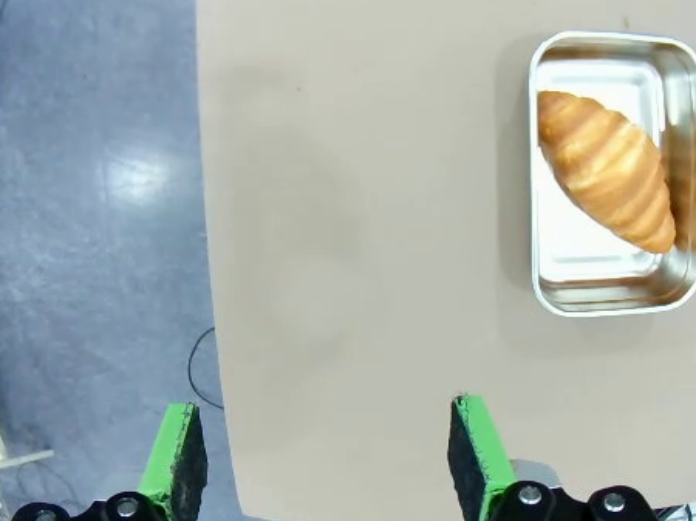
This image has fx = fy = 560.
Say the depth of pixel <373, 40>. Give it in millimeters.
376 mm
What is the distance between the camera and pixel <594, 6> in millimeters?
352 mm
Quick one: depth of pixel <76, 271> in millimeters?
1435 mm
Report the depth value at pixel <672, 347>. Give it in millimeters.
404 mm
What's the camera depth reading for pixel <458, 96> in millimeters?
379 mm
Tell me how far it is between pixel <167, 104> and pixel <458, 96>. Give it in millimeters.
1099 mm
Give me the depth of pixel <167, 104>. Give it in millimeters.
1307 mm
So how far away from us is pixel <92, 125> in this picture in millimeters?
1335 mm
